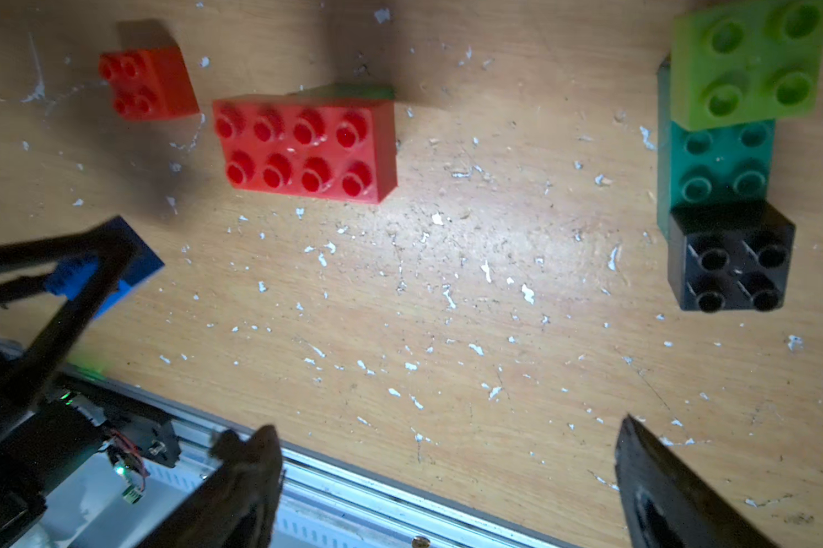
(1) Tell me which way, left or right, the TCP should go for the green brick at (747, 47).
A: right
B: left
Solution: A
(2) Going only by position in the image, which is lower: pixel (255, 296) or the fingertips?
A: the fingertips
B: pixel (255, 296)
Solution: A
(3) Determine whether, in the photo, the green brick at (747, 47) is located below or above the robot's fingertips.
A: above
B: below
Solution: A
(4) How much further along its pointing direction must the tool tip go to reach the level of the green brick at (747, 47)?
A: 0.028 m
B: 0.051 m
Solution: B
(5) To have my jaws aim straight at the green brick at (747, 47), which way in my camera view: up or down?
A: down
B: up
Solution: B
